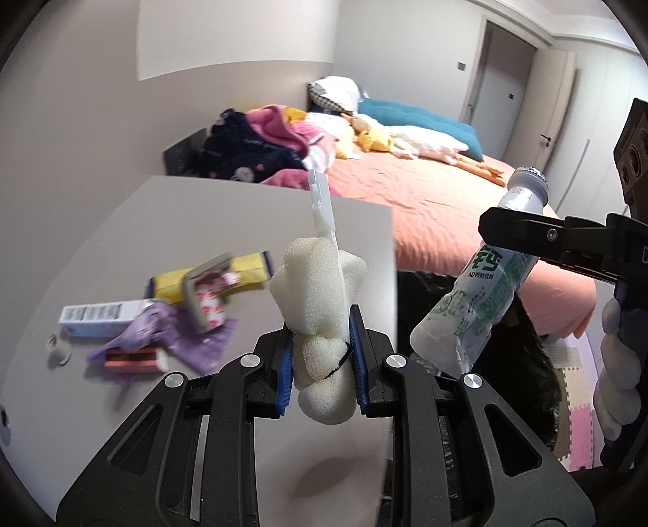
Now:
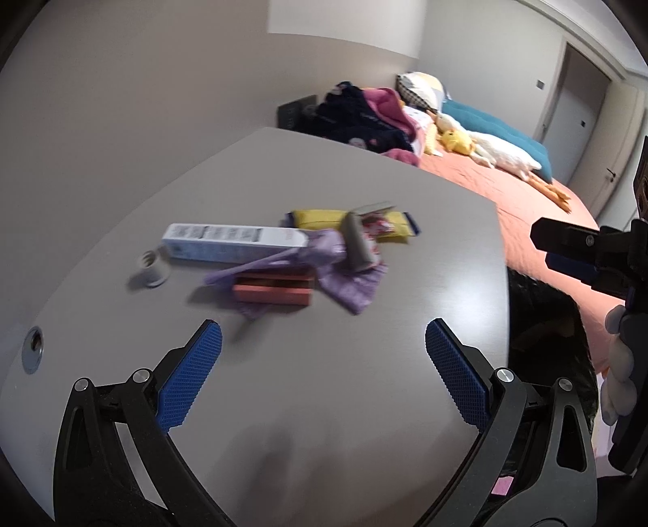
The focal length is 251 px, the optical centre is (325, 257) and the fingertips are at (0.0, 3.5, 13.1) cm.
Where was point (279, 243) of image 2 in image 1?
[131, 318]
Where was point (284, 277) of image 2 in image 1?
[136, 351]
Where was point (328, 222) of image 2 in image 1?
[175, 285]
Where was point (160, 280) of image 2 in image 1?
[66, 358]
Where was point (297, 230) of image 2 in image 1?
[148, 301]
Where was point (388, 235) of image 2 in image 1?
[236, 286]
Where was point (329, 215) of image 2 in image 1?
[178, 276]
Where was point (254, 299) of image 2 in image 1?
[123, 372]
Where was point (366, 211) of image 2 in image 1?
[199, 272]
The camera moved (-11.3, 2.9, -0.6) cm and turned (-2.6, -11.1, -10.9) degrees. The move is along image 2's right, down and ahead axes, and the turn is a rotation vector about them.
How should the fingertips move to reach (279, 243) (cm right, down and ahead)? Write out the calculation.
Same point in image 1: (131, 318)
Lens distortion: too large to triangulate
Estimated depth ≈ 22.5 cm
Right of the camera = (x − centre x) × depth ÷ focal length = (279 − 325) × 22.5 ÷ 251 = -4.1 cm
Down from the camera = (y − centre y) × depth ÷ focal length = (243 − 257) × 22.5 ÷ 251 = -1.3 cm
From the fingertips = (right, down, depth) − fingertips = (-4.1, -1.3, 22.5) − (0.0, 3.5, 13.1) = (-4.1, -4.8, 9.4) cm
Would closing now pinch that exact spot? no
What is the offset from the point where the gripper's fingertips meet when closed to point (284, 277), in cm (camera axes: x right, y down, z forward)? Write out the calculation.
Same point in image 1: (136, 351)
Lens distortion: too large to triangulate
Estimated depth ≈ 20.7 cm
Right of the camera = (x − centre x) × depth ÷ focal length = (284 − 325) × 20.7 ÷ 251 = -3.4 cm
Down from the camera = (y − centre y) × depth ÷ focal length = (277 − 257) × 20.7 ÷ 251 = 1.6 cm
From the fingertips = (right, down, depth) − fingertips = (-3.4, 1.6, 20.7) − (0.0, 3.5, 13.1) = (-3.4, -1.9, 7.6) cm
Would closing now pinch that exact spot? no
